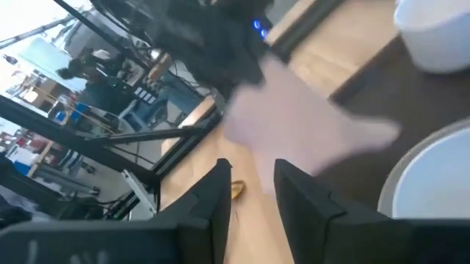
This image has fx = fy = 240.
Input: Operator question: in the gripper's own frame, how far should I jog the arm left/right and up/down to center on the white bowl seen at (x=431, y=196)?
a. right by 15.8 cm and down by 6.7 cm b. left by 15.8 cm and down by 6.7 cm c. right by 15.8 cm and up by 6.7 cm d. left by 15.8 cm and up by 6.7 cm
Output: a
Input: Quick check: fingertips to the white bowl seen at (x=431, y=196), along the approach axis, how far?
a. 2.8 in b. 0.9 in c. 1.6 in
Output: a
